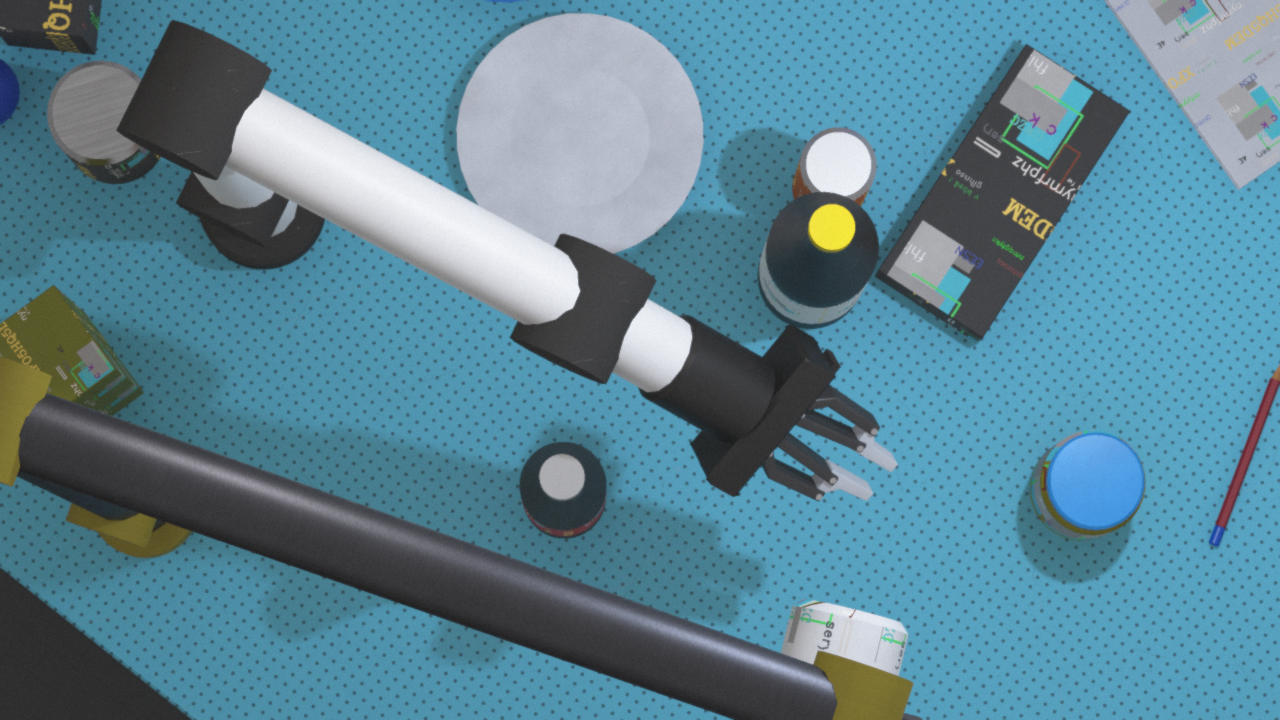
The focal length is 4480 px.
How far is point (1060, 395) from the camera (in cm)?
322.5
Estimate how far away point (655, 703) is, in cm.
320.3
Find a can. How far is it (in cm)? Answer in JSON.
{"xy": [95, 120], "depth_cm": 312.5}
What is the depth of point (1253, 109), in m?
3.235
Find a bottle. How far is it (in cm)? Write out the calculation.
Position in the image: (563, 490)
Edge pixels: (520, 490), (606, 490)
Apparent size = 606 − 520 = 86 px
True size ≈ 5.9 cm
Distance = focal length × true size / apparent size = 4480 × 5.9 / 86 = 307.3 cm
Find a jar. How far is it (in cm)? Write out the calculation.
Position in the image: (1087, 485)
Edge pixels: (1064, 438), (1110, 531)
Apparent size = √((1110 − 1064)² + (531 − 438)²) = 104 px
True size ≈ 7.2 cm
Distance = focal length × true size / apparent size = 4480 × 7.2 / 104 = 310.2 cm
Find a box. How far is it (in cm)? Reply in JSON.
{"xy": [68, 353], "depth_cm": 302.6}
